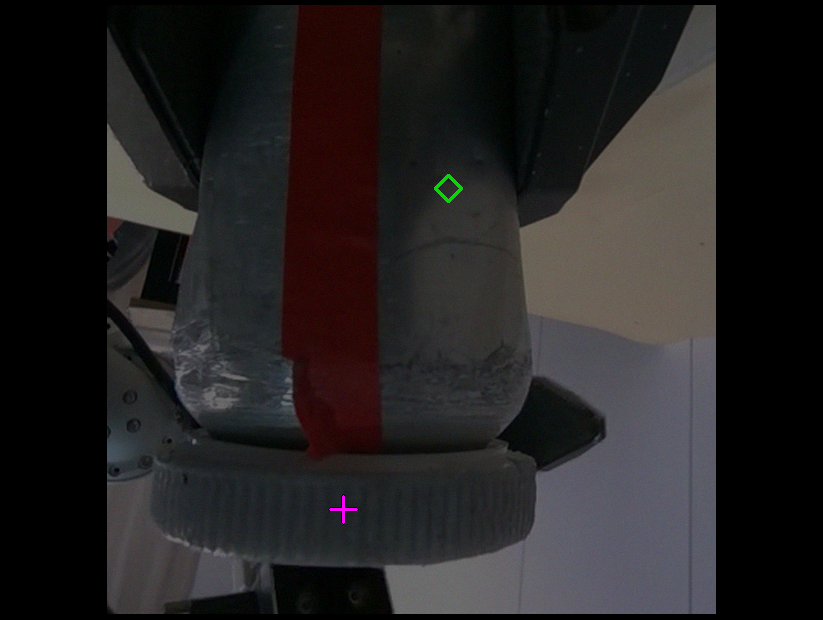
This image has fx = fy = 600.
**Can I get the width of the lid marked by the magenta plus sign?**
0.4 inches

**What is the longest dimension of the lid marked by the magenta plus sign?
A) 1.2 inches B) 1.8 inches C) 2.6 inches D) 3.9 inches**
B

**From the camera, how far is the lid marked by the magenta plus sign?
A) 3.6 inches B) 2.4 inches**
B

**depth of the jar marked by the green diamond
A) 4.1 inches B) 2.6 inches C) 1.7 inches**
B

